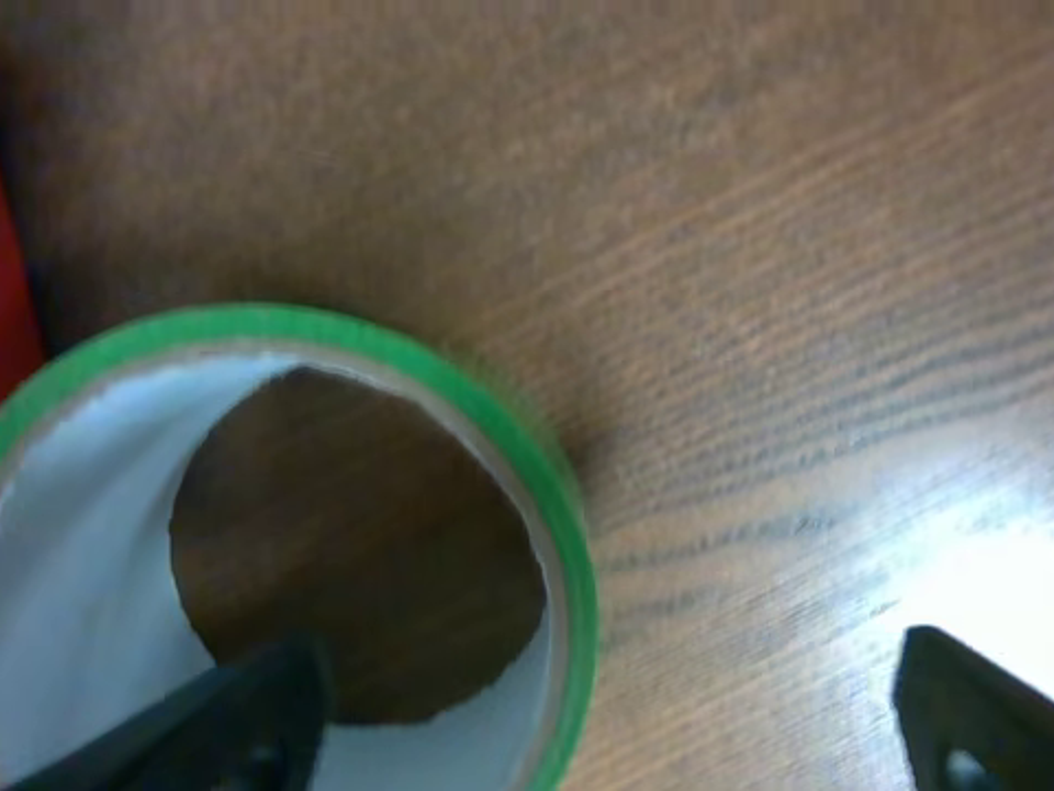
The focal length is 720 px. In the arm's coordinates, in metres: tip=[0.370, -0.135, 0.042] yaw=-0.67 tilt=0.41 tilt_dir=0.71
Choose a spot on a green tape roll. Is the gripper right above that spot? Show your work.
Green tape roll: pixel (58, 644)
Where the gripper would land: (611, 644)
Gap right in the picture ~ -0.082 m
Gap up in the picture ~ -0.003 m
Picture right, in the arm's axes = (cos(yaw), sin(yaw)) = (cos(-0.67), sin(-0.67)) = (0.784, -0.621)
Picture up, in the arm's axes = (-sin(yaw), cos(yaw)) = (0.621, 0.784)
Move = gap right * picture right + gap up * picture up = -0.082 * (0.784, -0.621) + (-0.003) * (0.621, 0.784) = (-0.066, 0.049) m
New position = tip + move = (0.370, -0.135) + (-0.066, 0.049) = (0.304, -0.086) m
Length of the move = sqrt((-0.066)**2 + 0.049**2) = 0.082 m
Lined up (within 0.02 m)? 0.082 >= 0.02, so no
